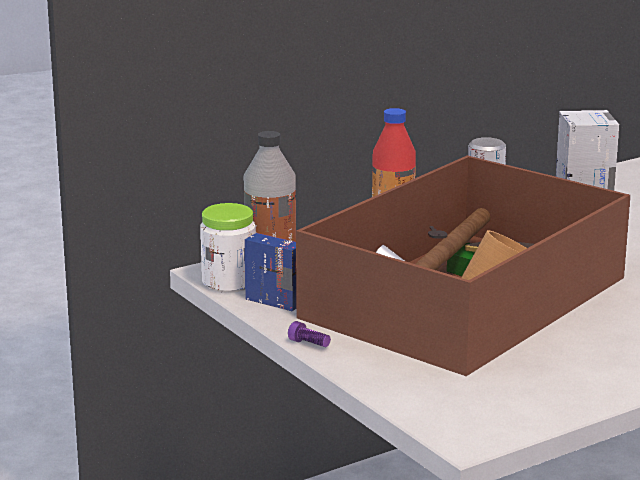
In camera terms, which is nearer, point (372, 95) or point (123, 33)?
point (123, 33)

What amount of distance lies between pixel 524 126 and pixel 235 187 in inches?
24.22

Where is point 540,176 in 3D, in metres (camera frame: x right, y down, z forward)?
(0.303, -0.087, 2.112)

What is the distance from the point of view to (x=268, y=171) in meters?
2.038

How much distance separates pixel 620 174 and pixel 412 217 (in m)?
0.520

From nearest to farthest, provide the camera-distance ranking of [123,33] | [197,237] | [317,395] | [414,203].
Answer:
[414,203]
[123,33]
[197,237]
[317,395]

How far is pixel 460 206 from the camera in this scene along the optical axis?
2196mm

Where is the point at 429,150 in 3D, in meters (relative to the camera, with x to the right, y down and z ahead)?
(0.194, -0.159, 2.721)

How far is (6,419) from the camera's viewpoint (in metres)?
3.016

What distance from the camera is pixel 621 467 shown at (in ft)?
9.324

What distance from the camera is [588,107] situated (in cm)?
290.6

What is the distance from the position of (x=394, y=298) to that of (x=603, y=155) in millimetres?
429

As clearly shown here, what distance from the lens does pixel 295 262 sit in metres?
1.959

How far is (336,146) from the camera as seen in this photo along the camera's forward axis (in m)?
2.605

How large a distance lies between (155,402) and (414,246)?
651 millimetres

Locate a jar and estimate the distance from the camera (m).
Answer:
(225, 246), 2.003 m

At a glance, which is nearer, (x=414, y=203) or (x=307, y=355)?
(x=307, y=355)

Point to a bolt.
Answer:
[307,334]

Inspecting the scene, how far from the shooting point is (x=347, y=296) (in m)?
1.890
